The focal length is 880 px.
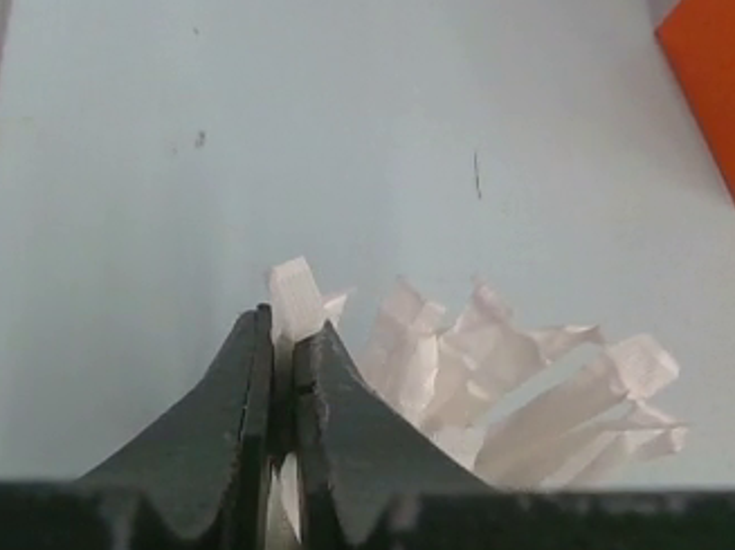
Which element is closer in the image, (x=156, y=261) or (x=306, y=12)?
(x=156, y=261)

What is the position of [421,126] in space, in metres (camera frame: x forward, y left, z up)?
(0.445, -0.027, 0.075)

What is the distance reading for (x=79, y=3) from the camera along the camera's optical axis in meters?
0.44

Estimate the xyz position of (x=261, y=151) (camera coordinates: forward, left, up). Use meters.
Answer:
(0.429, 0.052, 0.061)

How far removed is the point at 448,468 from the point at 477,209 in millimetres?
356

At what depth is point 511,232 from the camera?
435mm

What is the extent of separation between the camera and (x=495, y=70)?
460 millimetres

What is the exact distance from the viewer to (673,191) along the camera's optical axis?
454 millimetres

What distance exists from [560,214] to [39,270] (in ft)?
0.83

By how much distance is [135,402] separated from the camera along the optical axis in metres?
0.39

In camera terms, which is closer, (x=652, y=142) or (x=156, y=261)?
(x=156, y=261)

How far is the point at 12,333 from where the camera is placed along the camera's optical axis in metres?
0.39

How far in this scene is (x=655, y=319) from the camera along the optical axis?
1.418 ft

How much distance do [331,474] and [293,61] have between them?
38.6cm

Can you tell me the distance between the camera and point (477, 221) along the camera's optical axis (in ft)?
1.42

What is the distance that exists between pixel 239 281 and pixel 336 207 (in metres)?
0.06

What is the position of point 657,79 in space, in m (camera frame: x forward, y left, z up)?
(0.472, -0.152, 0.104)

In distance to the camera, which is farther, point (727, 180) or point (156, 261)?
point (727, 180)

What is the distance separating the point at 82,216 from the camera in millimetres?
408

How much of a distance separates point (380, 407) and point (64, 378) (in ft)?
1.04

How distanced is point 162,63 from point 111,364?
15.6 centimetres
